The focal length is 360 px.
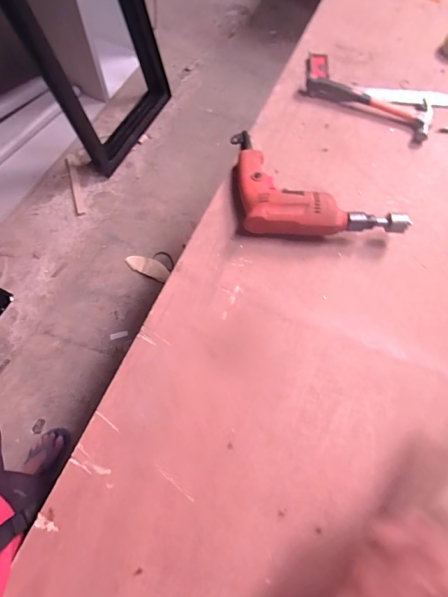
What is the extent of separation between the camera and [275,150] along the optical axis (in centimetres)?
69.1

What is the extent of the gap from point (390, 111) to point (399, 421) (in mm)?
600

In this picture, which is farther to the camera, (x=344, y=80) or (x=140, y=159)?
(x=140, y=159)

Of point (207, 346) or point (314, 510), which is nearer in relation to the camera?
point (314, 510)

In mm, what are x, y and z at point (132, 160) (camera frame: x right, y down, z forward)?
(-451, -681, 1761)

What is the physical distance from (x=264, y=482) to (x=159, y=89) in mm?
1959

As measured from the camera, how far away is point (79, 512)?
464 mm

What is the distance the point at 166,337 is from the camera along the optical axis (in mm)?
559

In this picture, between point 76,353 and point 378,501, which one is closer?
point 378,501

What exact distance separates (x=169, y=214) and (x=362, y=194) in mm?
1100

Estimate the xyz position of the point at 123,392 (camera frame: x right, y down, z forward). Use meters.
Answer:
(-0.148, 0.138, 0.525)

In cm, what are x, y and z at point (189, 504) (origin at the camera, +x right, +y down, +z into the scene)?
(-4.5, 27.0, 46.9)

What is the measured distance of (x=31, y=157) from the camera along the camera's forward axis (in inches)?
67.44

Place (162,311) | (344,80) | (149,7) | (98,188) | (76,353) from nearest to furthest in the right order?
(162,311) < (344,80) < (76,353) < (98,188) < (149,7)

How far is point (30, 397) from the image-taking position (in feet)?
4.318

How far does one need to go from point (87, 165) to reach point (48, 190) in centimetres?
22.0

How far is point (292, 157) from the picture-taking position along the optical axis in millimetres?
684

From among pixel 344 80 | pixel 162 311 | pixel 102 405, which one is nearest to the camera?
pixel 102 405

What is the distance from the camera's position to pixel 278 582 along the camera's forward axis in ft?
1.436

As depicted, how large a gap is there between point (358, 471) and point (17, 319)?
140.2cm

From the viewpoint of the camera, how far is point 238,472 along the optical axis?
48.7cm

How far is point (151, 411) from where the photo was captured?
1.695 feet

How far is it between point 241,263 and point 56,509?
43.9 cm
